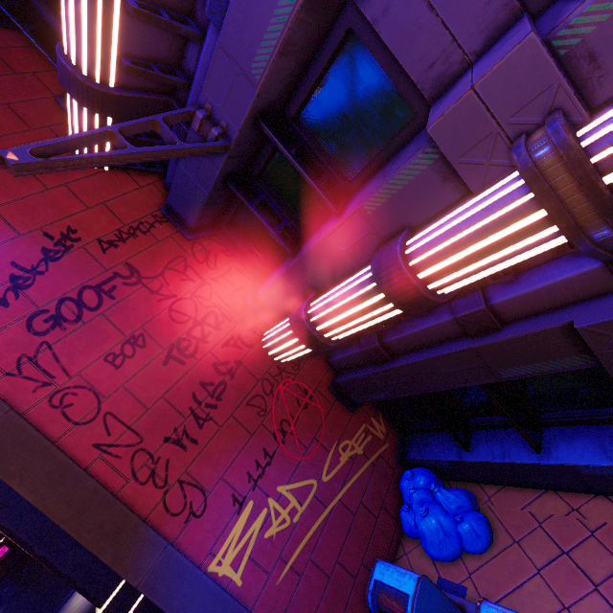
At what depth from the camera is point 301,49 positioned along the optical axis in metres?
3.25

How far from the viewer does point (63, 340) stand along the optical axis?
13.7 ft

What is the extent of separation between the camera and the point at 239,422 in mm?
5078

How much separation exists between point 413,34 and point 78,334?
529 cm

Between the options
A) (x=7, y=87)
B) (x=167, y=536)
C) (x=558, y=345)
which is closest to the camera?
(x=558, y=345)

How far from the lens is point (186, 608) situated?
3775 mm

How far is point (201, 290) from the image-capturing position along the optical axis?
5.53m

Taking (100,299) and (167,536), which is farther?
(100,299)

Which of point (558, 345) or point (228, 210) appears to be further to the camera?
point (228, 210)

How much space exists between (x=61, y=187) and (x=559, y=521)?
9095 millimetres

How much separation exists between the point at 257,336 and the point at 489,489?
505 centimetres

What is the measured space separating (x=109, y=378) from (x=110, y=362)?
0.76 feet

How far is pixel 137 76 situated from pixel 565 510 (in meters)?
8.68

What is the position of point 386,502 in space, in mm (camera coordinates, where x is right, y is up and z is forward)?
(1589, -3892, 6090)

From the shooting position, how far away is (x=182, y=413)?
466cm

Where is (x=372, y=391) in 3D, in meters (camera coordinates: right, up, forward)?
(1.23, -1.59, 5.76)

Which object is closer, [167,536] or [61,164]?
[61,164]

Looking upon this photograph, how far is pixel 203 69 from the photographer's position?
13.0ft

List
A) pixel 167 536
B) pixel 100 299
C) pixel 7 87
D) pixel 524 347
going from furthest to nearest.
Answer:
pixel 7 87 > pixel 100 299 > pixel 167 536 > pixel 524 347

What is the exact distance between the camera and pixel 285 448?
5.35 meters

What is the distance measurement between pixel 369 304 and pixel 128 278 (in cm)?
383

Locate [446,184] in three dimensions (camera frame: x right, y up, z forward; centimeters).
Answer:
(139, 121, 303)

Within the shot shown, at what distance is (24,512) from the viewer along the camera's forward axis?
4855 mm
